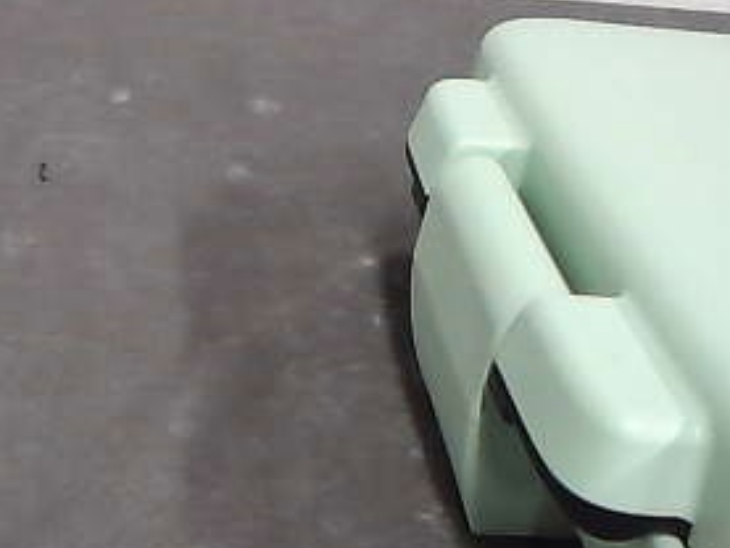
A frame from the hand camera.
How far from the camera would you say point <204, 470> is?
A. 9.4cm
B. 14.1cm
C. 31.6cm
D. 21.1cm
C

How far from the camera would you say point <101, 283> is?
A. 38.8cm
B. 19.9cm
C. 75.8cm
A

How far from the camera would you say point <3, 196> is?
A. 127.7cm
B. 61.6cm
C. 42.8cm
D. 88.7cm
C

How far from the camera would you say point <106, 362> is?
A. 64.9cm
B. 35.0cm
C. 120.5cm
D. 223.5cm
B

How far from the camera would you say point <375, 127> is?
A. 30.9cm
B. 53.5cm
B

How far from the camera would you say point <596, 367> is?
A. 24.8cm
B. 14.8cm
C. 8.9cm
A

